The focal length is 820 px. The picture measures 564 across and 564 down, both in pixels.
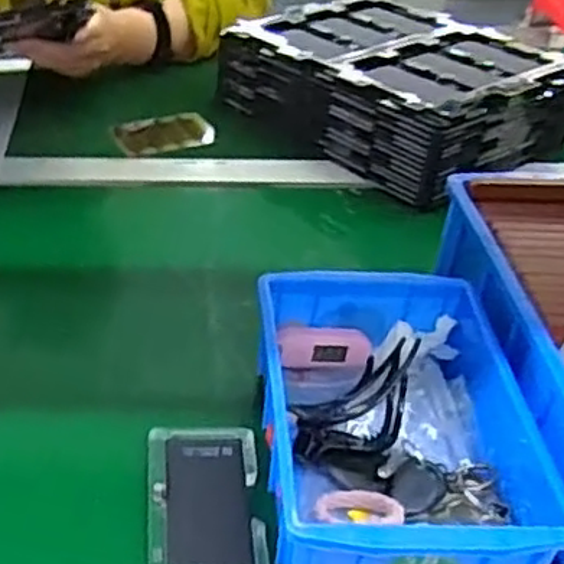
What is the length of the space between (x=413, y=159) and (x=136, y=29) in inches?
13.64

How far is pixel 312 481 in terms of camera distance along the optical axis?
0.46 meters

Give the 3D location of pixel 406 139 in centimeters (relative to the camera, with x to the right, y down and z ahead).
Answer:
(10.0, -11.6, 70.7)

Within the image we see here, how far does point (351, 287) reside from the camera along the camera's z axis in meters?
0.53

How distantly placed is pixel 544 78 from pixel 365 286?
34.3 centimetres

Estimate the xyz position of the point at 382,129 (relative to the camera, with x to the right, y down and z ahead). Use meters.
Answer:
(0.083, -0.128, 0.720)

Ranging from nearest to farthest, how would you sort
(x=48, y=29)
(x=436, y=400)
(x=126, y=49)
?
(x=436, y=400), (x=48, y=29), (x=126, y=49)

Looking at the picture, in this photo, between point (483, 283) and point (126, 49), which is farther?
point (126, 49)

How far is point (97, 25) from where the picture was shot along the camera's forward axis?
2.519ft

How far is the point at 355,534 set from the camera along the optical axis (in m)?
0.37

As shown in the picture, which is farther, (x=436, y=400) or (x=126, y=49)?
(x=126, y=49)

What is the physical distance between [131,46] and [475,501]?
24.38 inches

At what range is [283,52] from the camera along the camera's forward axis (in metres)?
0.79

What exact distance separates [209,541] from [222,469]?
0.05 meters

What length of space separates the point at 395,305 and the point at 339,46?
0.36m

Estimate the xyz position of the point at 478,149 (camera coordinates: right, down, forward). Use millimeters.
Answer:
(162, -110, 729)

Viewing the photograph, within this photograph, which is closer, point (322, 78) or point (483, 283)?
point (483, 283)

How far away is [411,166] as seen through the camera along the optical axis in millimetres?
719

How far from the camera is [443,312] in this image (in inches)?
21.30

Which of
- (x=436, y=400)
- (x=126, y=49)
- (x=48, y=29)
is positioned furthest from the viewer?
(x=126, y=49)

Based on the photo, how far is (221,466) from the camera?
46.2cm

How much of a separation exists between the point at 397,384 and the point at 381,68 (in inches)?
14.83

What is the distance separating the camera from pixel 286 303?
0.52m
